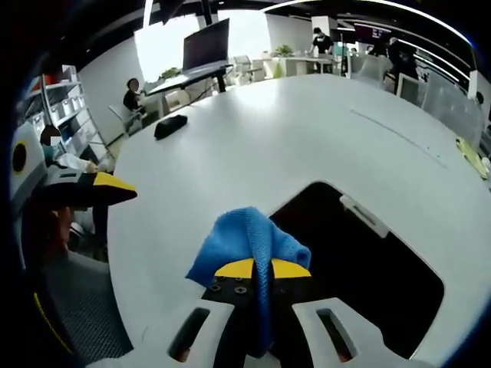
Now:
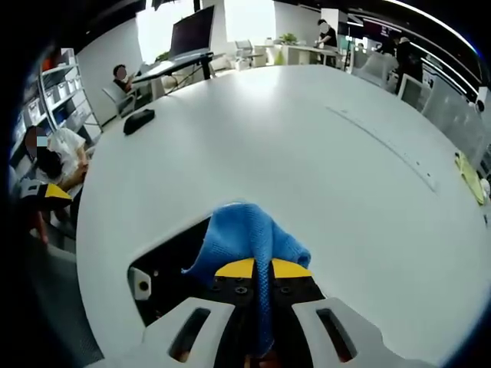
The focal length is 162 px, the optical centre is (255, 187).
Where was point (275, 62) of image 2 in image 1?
[274, 75]
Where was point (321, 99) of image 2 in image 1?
[341, 103]
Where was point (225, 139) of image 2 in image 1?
[277, 136]
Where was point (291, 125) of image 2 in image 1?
[328, 125]
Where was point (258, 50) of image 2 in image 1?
[256, 65]
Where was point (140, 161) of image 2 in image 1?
[187, 159]
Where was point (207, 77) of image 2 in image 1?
[222, 90]
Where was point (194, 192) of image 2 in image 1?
[268, 179]
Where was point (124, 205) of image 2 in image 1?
[181, 201]
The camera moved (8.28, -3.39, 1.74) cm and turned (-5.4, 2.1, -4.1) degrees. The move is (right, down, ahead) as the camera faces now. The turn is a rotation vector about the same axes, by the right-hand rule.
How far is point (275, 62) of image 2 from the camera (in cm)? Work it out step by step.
In image 1: (274, 75)
Lens distortion: too large to triangulate
Depth ≈ 312.4 cm
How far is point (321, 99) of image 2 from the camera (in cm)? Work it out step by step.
In image 1: (341, 103)
Lens distortion: too large to triangulate
Depth ≈ 33.7 cm
